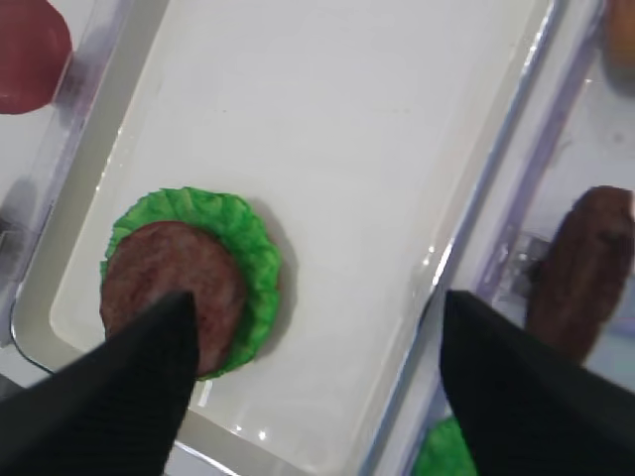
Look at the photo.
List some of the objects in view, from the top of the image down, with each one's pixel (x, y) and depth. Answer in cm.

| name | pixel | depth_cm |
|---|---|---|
| red toy tomato | [36, 47] | 31.5 |
| white tray | [361, 135] | 30.2 |
| green toy lettuce | [227, 216] | 29.5 |
| brown toy sausage | [156, 260] | 27.7 |
| brown toy sausage | [586, 267] | 18.5 |

